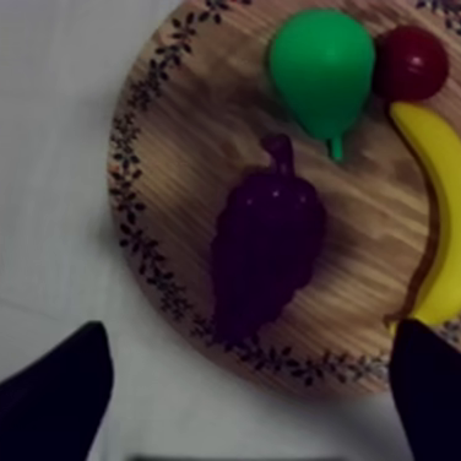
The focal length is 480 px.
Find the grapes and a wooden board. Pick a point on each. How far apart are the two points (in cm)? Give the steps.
Grapes: pixel (267, 251), depth ≈ 27.0 cm
Wooden board: pixel (177, 115), depth ≈ 30.8 cm
Difference in the image plane ≈ 10.8 cm
Depth difference = 30.8 - 27.0 = 3.8 cm
Straight-line distance = sqrt(difference in the image plane^2 + depth difference^2) = sqrt(10.8^2 + 3.8^2) = 11.4 cm
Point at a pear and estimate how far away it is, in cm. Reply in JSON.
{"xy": [320, 63], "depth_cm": 24.8}
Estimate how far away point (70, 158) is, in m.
0.327
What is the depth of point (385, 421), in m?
0.315
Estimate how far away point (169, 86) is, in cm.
30.5
